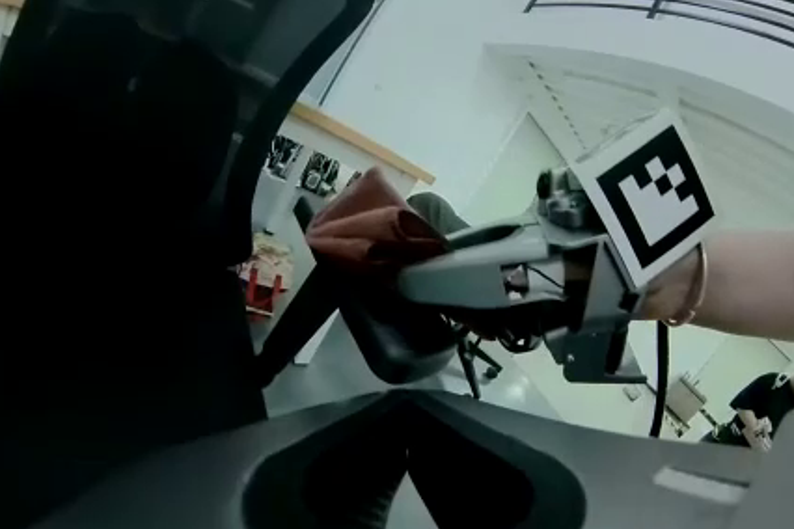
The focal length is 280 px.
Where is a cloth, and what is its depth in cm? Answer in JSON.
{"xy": [371, 231], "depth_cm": 17.5}
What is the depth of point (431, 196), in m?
1.253
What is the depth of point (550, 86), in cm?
316.0
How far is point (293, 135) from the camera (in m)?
0.448
